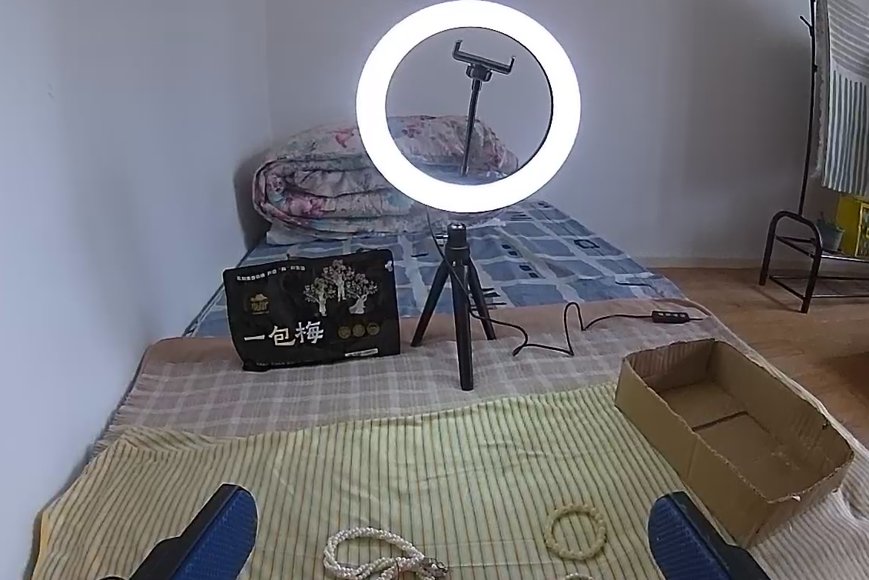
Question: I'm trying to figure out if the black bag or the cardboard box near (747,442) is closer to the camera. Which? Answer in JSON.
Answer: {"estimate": "cardboard box"}

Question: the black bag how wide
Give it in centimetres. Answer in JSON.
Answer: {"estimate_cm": 14.5}

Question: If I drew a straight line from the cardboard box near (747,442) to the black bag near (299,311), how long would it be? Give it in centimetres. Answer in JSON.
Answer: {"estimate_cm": 58.6}

